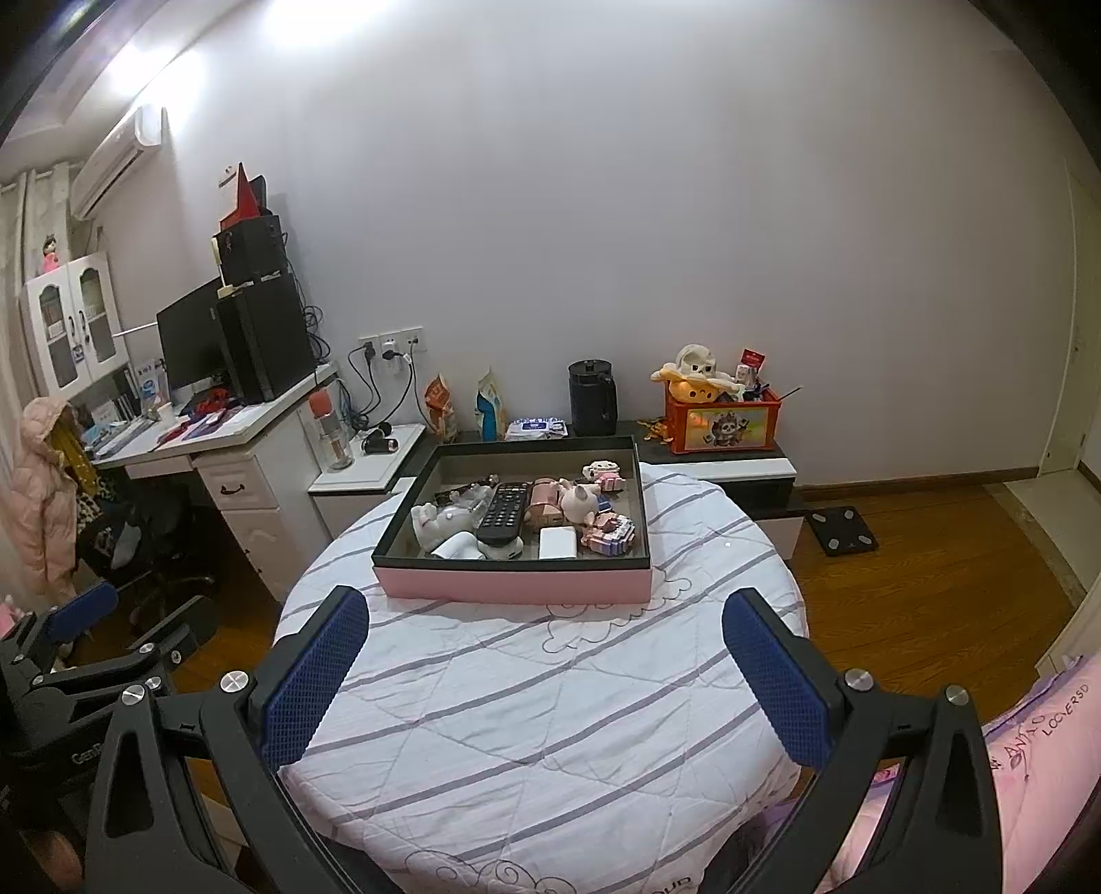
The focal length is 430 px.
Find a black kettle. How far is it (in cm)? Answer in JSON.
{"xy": [594, 411], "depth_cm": 124.7}
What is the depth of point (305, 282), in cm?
122.5
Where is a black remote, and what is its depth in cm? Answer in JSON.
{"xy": [499, 529], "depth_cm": 45.3}
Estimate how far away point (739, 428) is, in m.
1.128
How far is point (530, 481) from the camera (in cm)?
58.8
